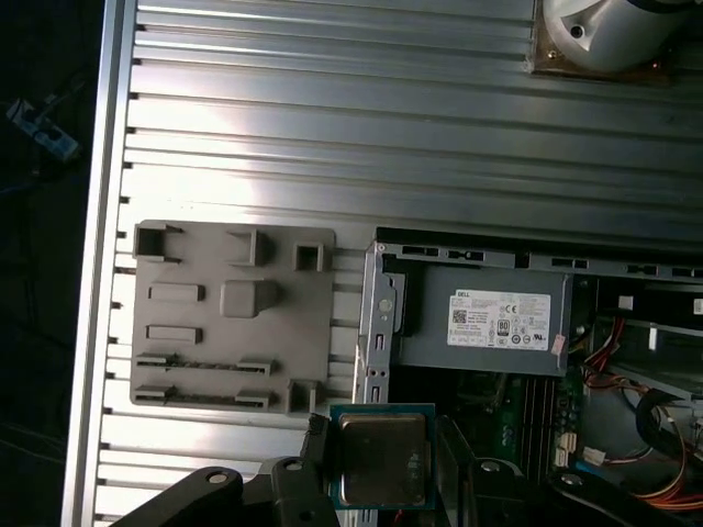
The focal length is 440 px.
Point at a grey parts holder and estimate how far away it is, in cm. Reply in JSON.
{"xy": [233, 302], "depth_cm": 34.2}
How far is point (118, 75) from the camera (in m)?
0.492
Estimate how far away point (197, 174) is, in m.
0.492
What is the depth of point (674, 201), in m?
0.489
